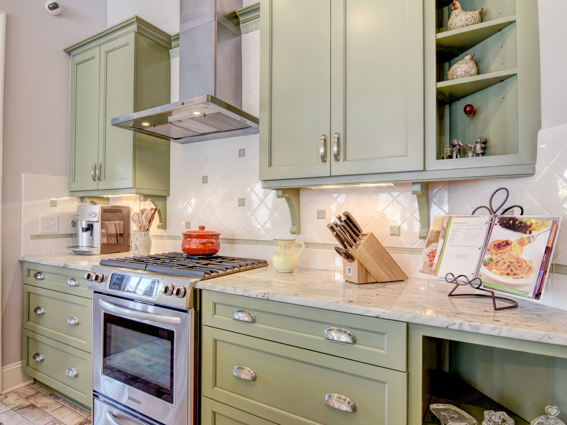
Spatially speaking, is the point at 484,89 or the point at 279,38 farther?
the point at 279,38

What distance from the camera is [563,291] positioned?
3.63ft

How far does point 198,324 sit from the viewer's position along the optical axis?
1.50 m

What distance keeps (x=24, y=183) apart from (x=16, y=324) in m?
1.05

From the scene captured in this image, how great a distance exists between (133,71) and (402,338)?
2.35 metres

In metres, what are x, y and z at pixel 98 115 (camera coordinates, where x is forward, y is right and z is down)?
(2.49, -1.43, -0.75)

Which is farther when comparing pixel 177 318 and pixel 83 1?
pixel 83 1

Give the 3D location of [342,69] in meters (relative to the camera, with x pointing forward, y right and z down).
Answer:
(1.54, 0.28, -0.66)

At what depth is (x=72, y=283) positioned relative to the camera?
2020 millimetres

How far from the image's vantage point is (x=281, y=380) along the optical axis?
1.29m

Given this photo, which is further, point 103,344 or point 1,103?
point 1,103

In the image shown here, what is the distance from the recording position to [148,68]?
2.39m

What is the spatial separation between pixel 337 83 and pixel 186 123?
990 millimetres

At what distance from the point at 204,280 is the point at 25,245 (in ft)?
5.96

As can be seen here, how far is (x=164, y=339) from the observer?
1.56m

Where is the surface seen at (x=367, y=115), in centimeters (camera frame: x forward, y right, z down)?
(149, 37, -44)

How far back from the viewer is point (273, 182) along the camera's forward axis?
1760 millimetres

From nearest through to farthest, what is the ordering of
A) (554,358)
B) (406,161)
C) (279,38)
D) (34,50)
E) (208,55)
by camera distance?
(554,358) → (406,161) → (279,38) → (208,55) → (34,50)

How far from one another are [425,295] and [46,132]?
2901 millimetres

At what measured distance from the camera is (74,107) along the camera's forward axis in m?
2.65

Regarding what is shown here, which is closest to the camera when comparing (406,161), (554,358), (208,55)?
(554,358)

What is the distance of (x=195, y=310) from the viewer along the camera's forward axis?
1499mm

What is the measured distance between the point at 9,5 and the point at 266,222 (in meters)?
2.45
